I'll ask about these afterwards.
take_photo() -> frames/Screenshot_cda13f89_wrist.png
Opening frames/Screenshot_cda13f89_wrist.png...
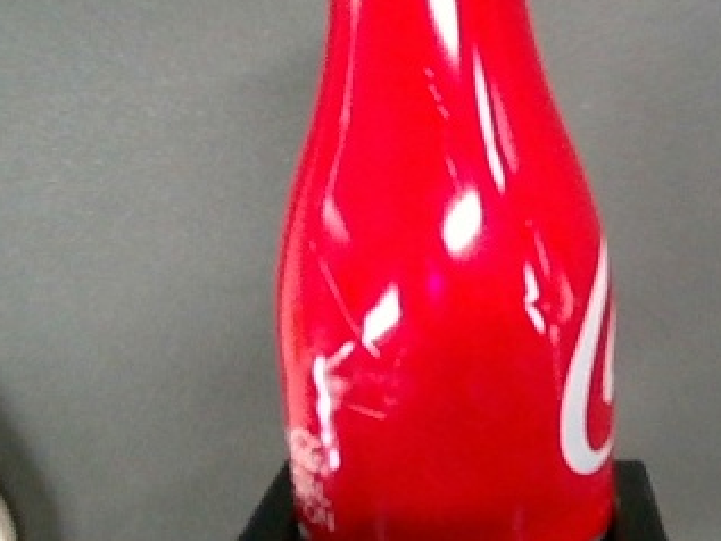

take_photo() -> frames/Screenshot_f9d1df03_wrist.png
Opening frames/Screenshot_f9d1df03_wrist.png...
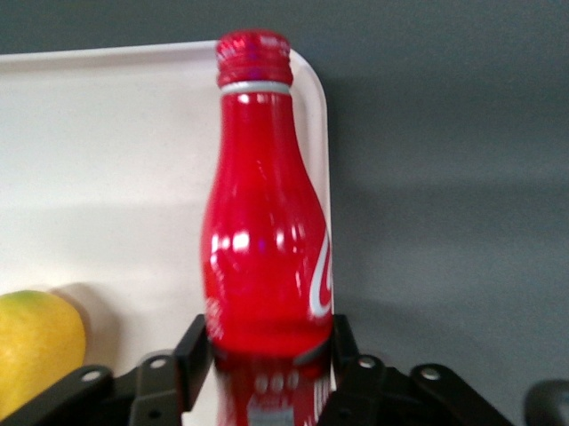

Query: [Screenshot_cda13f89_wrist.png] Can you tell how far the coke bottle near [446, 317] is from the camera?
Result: Approximately 4.3 inches
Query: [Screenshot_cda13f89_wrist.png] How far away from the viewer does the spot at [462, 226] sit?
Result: Approximately 4.3 inches
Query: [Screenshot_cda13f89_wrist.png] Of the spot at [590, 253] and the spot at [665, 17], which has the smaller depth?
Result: The spot at [590, 253]
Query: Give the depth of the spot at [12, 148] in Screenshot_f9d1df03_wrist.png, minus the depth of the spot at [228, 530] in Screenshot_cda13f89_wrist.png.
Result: -3.8 inches
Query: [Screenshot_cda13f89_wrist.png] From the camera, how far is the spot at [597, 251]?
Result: Approximately 4.7 inches
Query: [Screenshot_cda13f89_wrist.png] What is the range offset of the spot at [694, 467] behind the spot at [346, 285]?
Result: Approximately 5.6 inches
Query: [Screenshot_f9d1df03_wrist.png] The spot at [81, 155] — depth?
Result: Approximately 7.1 inches
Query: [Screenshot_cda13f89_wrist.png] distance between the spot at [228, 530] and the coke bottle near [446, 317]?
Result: Approximately 7.5 inches
